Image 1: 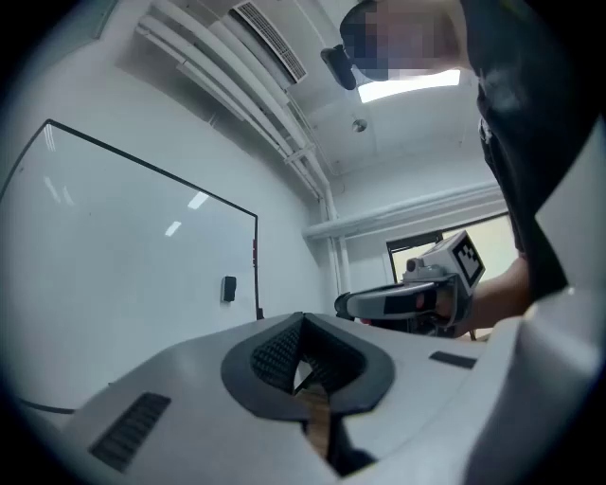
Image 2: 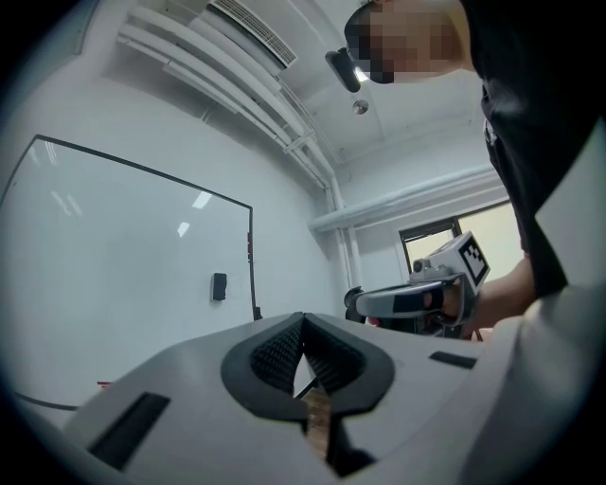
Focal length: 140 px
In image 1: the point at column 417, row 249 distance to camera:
202.3 centimeters.
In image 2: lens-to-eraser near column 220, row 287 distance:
55.5 centimeters.
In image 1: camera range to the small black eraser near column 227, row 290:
60.2 centimeters.
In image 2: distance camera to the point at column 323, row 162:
185.6 centimeters.
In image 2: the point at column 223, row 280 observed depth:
57.6 centimeters.
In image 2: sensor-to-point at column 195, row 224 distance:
55.5 centimeters.
